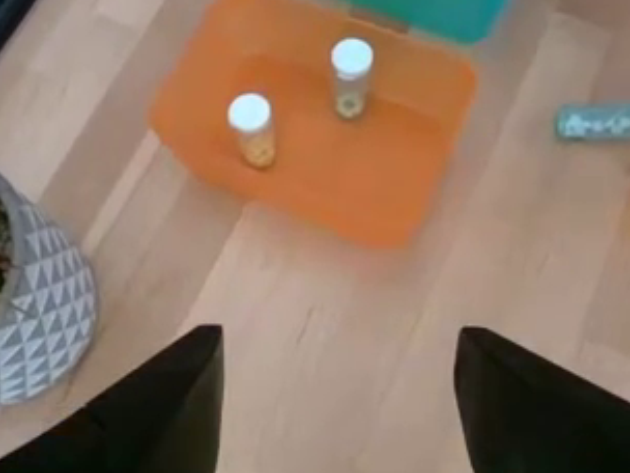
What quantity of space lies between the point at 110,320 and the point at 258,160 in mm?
149

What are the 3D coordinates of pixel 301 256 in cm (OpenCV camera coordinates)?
(-1.0, 1.4, 46.0)

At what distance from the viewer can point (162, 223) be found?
47.1 centimetres

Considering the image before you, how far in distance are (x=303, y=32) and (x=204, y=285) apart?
19.0cm

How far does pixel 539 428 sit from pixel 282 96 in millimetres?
447

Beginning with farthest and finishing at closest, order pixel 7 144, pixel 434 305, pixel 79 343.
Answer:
pixel 7 144 → pixel 434 305 → pixel 79 343

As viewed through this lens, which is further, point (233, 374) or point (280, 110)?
point (280, 110)

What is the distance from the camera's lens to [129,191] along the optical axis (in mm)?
480

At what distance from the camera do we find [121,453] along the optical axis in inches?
2.56

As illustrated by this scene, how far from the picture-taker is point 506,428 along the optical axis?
86 millimetres

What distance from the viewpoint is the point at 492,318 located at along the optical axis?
443 millimetres

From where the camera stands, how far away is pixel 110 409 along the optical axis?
75mm

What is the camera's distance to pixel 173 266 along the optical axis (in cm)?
45.9

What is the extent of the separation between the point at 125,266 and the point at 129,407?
0.400 m

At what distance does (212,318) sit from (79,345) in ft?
0.285

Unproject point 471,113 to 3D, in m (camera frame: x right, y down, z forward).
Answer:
(0.112, -0.089, 0.495)

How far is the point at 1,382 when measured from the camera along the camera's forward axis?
0.365m

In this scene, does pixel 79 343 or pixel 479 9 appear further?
pixel 479 9

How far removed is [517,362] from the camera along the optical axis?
0.090 meters

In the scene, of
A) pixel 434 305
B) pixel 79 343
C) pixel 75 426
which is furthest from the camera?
pixel 434 305

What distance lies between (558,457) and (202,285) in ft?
1.297

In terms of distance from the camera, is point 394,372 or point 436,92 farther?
point 436,92

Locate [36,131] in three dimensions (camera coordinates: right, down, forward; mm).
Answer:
(-212, -79, 498)
